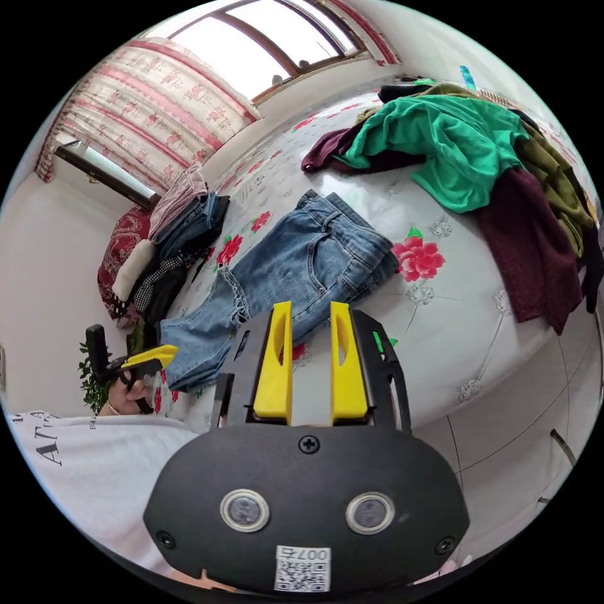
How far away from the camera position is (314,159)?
1.891ft

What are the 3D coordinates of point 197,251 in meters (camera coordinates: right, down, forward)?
(-0.699, -0.374, 1.003)

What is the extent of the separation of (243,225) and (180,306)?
63.2 centimetres

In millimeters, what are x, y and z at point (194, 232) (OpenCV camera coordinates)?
(-649, -452, 872)

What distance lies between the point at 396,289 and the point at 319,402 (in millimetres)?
254

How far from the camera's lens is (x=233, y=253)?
2.395 feet

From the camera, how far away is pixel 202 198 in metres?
0.793

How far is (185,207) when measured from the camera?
2.494 ft

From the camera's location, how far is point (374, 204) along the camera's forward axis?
390 mm

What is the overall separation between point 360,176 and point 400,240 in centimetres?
31.3

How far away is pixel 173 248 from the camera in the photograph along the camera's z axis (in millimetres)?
892

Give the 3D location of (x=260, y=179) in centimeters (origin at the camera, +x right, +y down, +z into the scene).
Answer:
(-28.4, -85.3, 96.6)

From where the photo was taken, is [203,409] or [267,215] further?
[267,215]

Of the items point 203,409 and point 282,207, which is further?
point 282,207

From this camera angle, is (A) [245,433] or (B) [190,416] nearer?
(A) [245,433]

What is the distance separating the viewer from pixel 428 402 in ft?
0.682

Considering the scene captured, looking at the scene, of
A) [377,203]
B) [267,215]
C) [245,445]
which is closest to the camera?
[245,445]

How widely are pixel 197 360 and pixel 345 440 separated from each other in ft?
2.045

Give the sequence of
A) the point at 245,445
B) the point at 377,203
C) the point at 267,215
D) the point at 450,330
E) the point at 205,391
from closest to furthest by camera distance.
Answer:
1. the point at 245,445
2. the point at 450,330
3. the point at 377,203
4. the point at 205,391
5. the point at 267,215

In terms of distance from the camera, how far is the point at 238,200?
3.368 ft

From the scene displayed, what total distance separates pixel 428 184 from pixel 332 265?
330mm

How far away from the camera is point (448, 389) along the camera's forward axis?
0.648 feet

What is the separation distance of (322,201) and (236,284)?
14.11 inches
